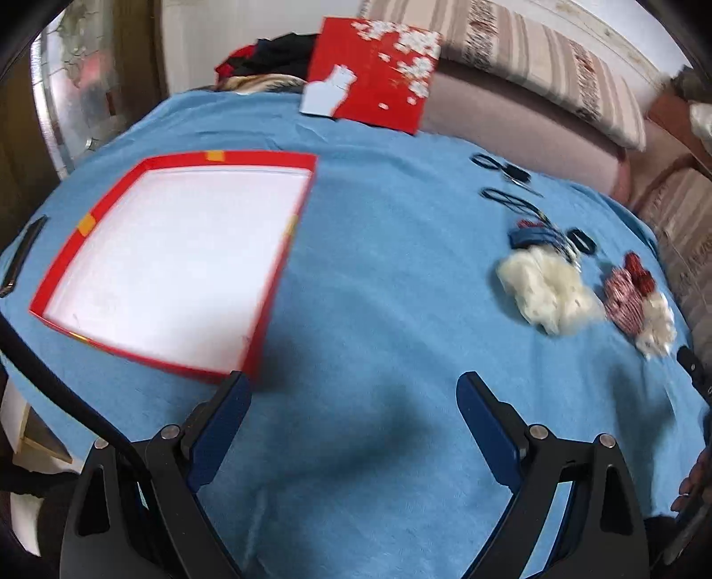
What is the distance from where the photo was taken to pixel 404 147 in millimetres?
385

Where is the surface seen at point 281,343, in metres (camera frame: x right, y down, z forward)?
(-0.047, 0.029, 0.170)

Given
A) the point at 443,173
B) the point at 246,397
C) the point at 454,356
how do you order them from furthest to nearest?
the point at 443,173 → the point at 454,356 → the point at 246,397

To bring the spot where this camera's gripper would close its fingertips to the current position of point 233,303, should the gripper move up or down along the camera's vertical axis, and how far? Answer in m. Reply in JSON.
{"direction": "up", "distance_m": 0.031}

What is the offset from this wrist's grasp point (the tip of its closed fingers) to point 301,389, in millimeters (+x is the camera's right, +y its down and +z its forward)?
(-31, 19, 23)

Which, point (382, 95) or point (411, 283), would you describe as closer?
point (411, 283)

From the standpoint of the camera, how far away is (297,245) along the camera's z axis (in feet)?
0.74

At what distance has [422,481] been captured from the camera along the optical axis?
0.13m

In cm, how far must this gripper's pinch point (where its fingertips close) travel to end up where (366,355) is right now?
4.2

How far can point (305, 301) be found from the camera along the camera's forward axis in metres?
0.19

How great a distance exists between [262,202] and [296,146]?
0.15 m

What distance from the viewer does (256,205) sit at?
245 mm

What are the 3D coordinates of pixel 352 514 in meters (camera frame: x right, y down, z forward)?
(-0.001, 0.116, 0.113)

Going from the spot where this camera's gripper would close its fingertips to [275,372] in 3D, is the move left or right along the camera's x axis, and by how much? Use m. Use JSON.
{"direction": "left", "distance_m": 0.048}

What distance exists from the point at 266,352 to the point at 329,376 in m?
0.04

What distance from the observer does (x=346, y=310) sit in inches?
7.52

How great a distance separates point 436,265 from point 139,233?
29.1 cm

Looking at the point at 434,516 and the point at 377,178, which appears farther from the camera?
the point at 377,178

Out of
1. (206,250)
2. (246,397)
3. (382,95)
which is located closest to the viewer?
(246,397)

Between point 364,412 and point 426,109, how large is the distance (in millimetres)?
597

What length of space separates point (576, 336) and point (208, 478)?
11.77 inches

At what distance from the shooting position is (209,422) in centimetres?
7.1

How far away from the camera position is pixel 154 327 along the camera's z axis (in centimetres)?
15.8

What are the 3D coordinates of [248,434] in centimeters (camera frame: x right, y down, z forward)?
(-5.9, 7.7, 13.2)

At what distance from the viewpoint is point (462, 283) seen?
22.1cm

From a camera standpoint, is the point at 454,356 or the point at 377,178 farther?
the point at 377,178

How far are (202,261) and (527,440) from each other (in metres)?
0.23
